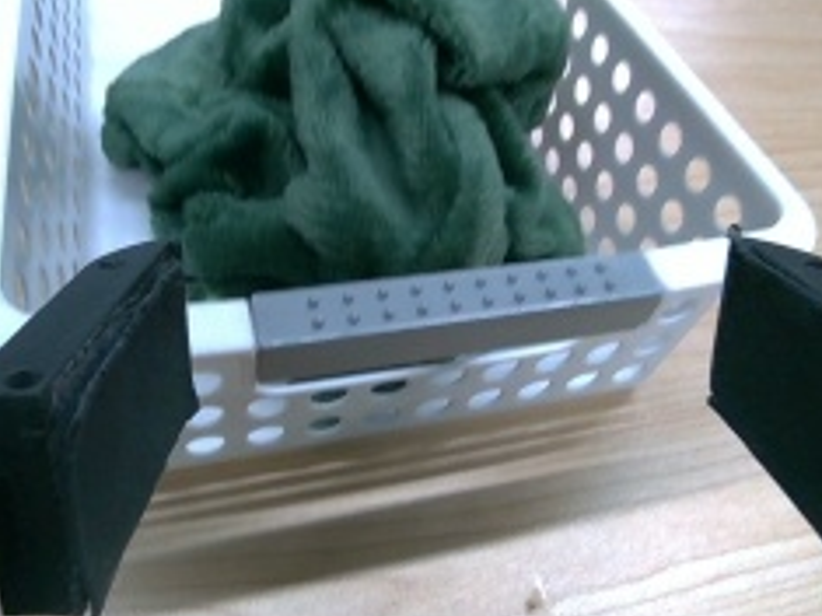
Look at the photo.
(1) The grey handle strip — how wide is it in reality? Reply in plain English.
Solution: The grey handle strip is approximately 0.7 inches in width.
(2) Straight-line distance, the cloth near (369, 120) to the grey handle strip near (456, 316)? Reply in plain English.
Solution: Straight-line distance, the cloth to the grey handle strip: 2.3 inches.
